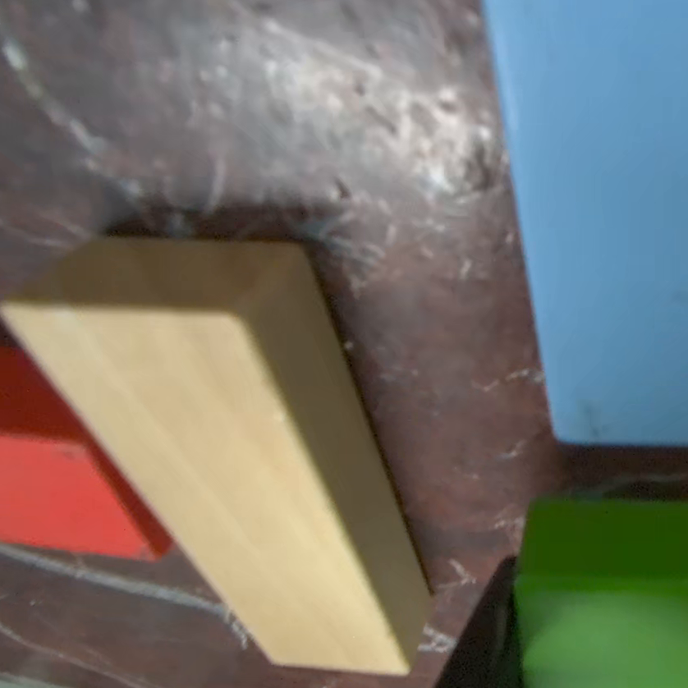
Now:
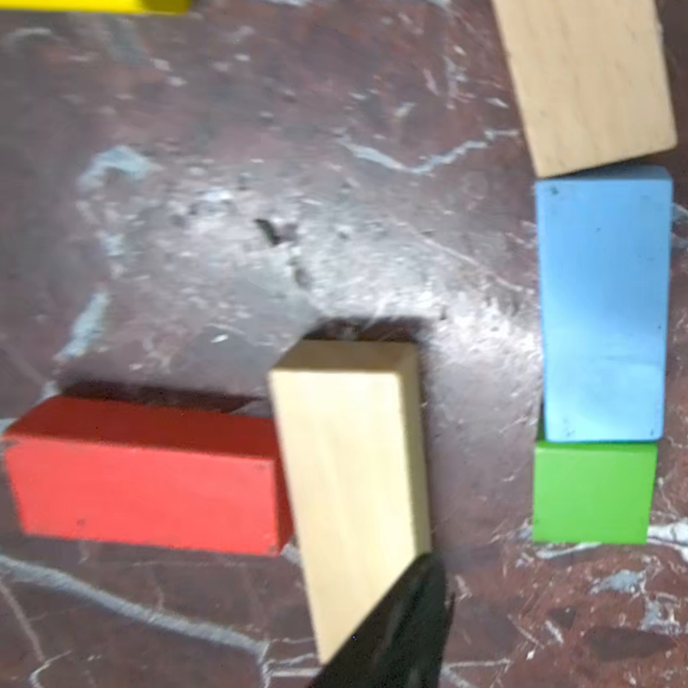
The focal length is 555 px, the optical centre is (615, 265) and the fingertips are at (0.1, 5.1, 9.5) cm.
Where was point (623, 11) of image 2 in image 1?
out of view
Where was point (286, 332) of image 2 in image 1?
[71, 221]
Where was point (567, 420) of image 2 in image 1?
[592, 410]
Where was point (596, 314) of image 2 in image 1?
[647, 226]
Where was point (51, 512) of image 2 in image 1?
out of view
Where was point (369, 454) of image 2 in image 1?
[239, 443]
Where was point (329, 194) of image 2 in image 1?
out of view
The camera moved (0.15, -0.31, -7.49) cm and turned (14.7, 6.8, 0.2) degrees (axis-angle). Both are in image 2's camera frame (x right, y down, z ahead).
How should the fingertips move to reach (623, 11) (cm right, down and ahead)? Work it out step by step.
Match in image 1: out of view, so can't triangulate
Depth ~ 10.4 cm
Right of the camera ~ 0.1 cm
Down from the camera ~ -4.4 cm
Offset = (right, down, depth) - fingertips = (0.1, -4.4, 10.4) - (0.1, 5.1, 9.5) = (0.0, -9.5, 0.9) cm
Between the fingers? no
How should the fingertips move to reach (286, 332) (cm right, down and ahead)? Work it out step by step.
Match in image 1: (71, 221)
Lens distortion: small
Without the rotation = (71, 221) rotated by (-14.7, -6.8, -0.2) degrees = (-85, 371)
Disparity in x = -85 - 286 = -371 px
Pixels from centre = -85 - 615 = -700 px
Depth = (focal length * move right - pixels from centre * move ahead) / disparity = (555 * 0.15 - (-700) * (-7.49)) / (-371) = (83.25 - 5243) / (-371) = -5159.75 / (-371) = 13.9 cm
Right of the camera = (x - centre x) * depth / focal length = (286 - 615) * 13.9 / 555 = -8.2 cm
Down from the camera = (y - centre y) * depth / focal length = (332 - 265) * 13.9 / 555 = 1.7 cm
Offset = (right, down, depth) - fingertips = (-8.2, 1.7, 13.9) - (0.1, 5.1, 9.5) = (-8.3, -3.4, 4.4) cm
Between the fingers? no
